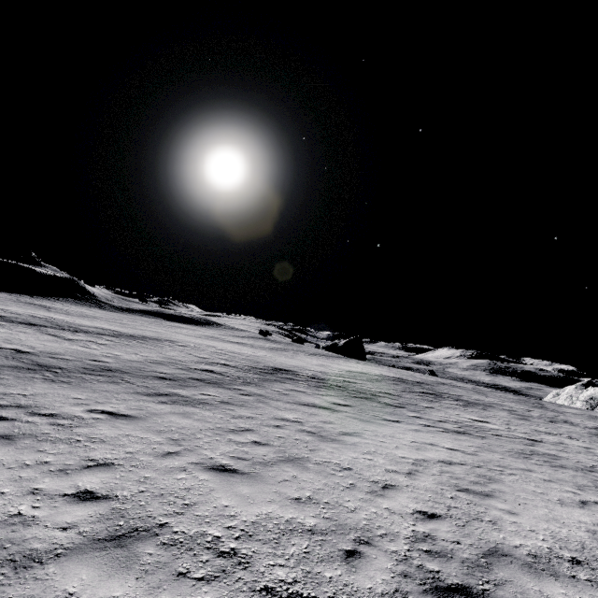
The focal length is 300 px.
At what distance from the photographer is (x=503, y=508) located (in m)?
6.62

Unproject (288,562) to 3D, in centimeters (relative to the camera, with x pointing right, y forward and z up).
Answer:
(-14, 385, -339)

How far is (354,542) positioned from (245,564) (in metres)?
1.75

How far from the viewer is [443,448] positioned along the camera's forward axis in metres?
10.7

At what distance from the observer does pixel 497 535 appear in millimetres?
5430

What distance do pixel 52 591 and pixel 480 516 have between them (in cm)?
703

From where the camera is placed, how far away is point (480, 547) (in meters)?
4.98

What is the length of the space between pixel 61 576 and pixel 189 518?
1.57 meters

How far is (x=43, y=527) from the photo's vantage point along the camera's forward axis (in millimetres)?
3703

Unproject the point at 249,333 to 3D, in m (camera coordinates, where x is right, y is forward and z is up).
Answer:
(-11.82, 72.06, -8.22)

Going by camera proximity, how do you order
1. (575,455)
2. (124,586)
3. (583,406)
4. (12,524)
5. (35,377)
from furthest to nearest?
(583,406), (575,455), (35,377), (12,524), (124,586)

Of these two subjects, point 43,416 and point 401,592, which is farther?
point 43,416

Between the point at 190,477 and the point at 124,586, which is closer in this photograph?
the point at 124,586

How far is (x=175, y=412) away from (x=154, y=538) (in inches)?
230

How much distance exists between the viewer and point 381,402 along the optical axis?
61.0 feet

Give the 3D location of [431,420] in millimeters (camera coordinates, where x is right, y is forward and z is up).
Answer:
(6937, 15688, -6398)

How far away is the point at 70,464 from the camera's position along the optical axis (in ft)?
17.3

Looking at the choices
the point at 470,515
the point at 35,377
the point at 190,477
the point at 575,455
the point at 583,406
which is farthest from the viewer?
the point at 583,406

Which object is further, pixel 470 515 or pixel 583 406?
pixel 583 406

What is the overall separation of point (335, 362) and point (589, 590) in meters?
39.8

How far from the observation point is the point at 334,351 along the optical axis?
74.8m

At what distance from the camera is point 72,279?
227 ft

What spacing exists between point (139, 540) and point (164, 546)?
1.08 ft
